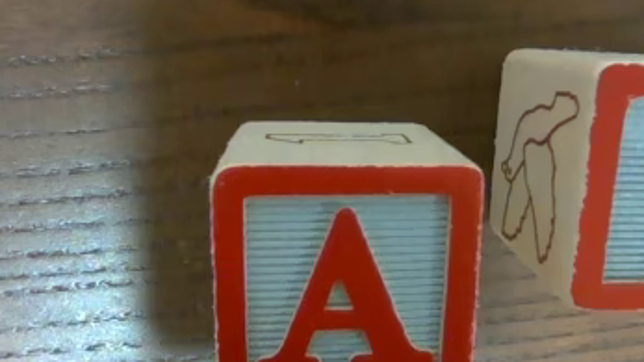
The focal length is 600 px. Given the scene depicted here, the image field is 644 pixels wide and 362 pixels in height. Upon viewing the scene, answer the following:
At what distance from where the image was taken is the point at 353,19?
90mm

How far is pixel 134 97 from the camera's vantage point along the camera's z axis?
92mm

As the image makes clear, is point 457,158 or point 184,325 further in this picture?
point 184,325

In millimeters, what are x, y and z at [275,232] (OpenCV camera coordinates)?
(-5, 6, 68)

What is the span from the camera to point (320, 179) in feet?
0.220

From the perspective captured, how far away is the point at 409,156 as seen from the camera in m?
0.071

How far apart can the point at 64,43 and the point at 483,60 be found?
0.205ft

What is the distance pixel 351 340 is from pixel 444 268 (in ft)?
0.045

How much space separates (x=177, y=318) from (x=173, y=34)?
0.045 meters

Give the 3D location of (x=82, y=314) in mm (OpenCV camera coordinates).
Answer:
(-38, 21, 100)

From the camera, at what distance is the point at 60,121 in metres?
0.092

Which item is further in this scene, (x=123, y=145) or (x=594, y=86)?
(x=123, y=145)

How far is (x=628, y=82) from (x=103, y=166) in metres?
0.074

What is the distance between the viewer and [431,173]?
0.222ft

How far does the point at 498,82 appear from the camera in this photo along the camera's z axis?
0.094 metres

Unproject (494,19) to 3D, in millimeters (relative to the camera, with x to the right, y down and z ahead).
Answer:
(27, -25, 91)

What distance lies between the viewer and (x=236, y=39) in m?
0.090

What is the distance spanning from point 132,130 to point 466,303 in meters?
0.055

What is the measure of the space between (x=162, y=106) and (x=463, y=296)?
0.052 m

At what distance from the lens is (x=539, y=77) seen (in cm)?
7.8
